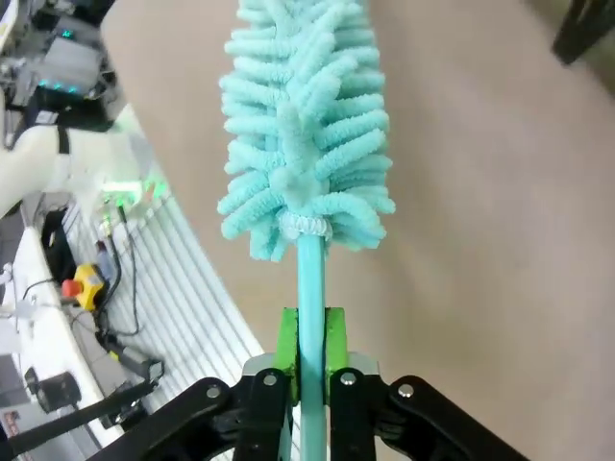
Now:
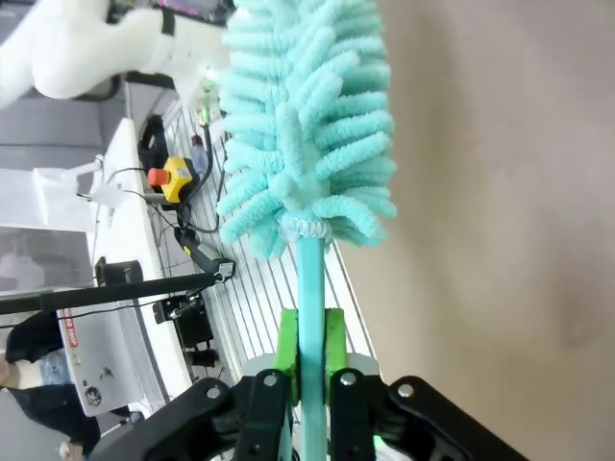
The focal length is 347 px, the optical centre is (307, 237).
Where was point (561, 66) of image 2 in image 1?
[433, 177]
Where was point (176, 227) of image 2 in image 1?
[96, 332]
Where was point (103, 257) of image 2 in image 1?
[31, 368]
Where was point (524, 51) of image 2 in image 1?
[399, 168]
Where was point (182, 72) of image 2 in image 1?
[81, 188]
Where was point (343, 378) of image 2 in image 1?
on the gripper
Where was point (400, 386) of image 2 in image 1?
on the gripper
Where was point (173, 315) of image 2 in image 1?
[118, 420]
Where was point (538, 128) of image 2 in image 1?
[417, 235]
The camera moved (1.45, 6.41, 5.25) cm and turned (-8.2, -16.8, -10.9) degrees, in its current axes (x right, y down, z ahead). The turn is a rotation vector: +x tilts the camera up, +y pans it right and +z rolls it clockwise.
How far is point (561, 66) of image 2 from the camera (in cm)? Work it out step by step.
In image 1: (433, 177)
Lens distortion: too large to triangulate
Estimated depth ≈ 18.3 cm
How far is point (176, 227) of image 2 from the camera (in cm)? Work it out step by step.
In image 1: (96, 332)
Lens distortion: too large to triangulate
Estimated depth ≈ 80.3 cm
